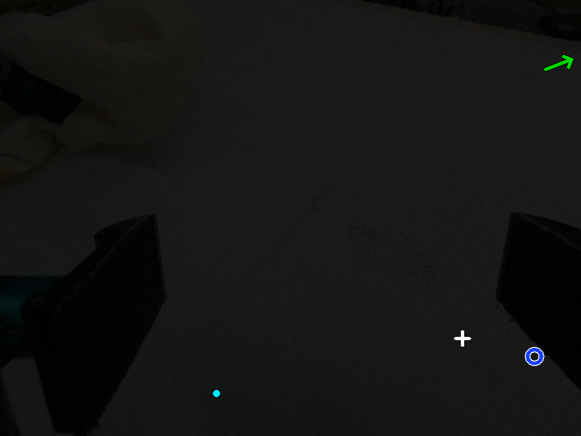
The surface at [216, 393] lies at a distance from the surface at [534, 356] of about 0.130 metres.
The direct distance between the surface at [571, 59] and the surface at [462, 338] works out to 0.297 metres.
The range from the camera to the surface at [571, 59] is 0.332 metres.
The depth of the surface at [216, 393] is 0.155 metres.
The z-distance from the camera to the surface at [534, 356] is 0.162 metres.
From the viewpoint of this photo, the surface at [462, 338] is 0.168 metres away.
